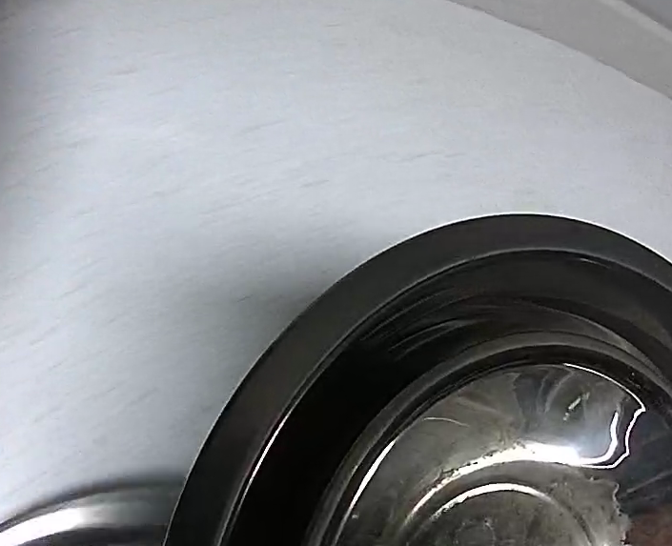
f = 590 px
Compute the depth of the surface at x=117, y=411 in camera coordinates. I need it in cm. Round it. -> 17
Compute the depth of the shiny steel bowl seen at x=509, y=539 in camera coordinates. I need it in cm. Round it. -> 14
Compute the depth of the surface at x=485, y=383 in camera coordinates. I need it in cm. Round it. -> 14
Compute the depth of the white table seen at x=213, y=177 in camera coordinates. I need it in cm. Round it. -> 21
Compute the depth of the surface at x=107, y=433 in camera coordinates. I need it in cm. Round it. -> 17
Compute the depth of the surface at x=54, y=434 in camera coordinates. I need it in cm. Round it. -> 16
